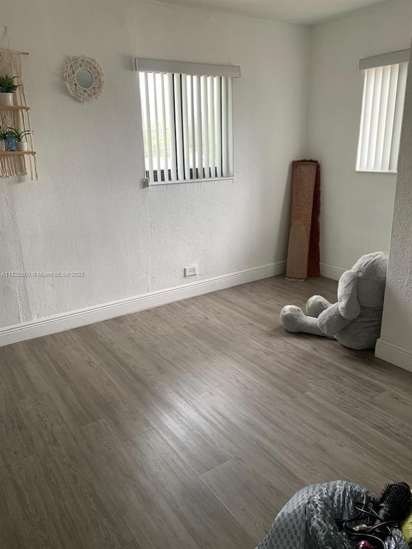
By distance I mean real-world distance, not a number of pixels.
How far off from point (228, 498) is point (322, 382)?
103 centimetres

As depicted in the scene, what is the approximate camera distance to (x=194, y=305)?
145 inches

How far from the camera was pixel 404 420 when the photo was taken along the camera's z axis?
2104 mm

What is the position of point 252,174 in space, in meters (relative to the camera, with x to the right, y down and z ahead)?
(0.45, -0.97, 4.04)

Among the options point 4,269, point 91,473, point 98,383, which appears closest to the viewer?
point 91,473

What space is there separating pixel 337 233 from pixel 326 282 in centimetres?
51

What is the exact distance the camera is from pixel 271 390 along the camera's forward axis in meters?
2.38

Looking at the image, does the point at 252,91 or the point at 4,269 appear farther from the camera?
the point at 252,91

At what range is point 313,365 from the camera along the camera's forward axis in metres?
2.65

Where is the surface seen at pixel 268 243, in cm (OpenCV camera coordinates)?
(65, -32, 435)

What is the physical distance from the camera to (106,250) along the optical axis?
10.9 ft

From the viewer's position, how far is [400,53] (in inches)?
128

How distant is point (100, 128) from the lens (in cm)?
310

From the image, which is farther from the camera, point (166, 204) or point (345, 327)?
point (166, 204)

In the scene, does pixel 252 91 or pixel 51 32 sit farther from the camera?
pixel 252 91

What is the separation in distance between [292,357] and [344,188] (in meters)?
2.00

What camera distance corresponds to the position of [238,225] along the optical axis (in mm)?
4070

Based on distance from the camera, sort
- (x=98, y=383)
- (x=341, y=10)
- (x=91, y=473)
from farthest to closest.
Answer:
1. (x=341, y=10)
2. (x=98, y=383)
3. (x=91, y=473)

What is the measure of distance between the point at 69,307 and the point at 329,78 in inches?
123

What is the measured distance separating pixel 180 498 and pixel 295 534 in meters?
0.61

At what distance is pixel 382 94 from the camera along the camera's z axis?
3525 millimetres

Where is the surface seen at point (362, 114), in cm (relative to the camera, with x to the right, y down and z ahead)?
(139, -142, 371)

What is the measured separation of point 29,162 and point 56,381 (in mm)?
1484
